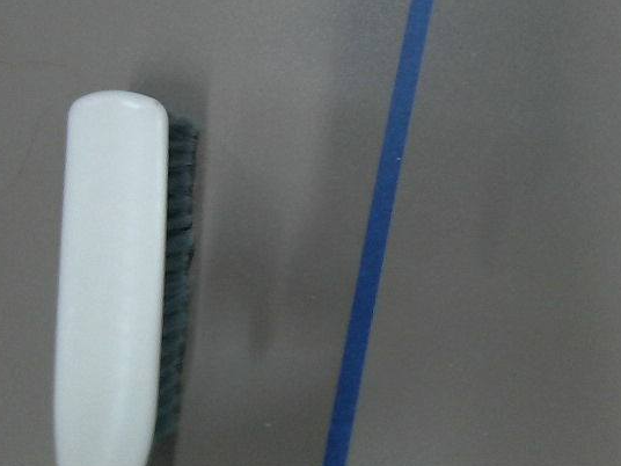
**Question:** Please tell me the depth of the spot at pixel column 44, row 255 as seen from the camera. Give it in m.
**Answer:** Roughly 0.252 meters from the viewpoint.

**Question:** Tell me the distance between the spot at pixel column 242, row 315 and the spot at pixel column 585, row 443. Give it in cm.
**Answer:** About 16.2 centimeters.

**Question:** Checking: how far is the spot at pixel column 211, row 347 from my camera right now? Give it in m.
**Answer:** Estimated at 0.247 meters.

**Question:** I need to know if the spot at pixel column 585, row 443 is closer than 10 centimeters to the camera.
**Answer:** No

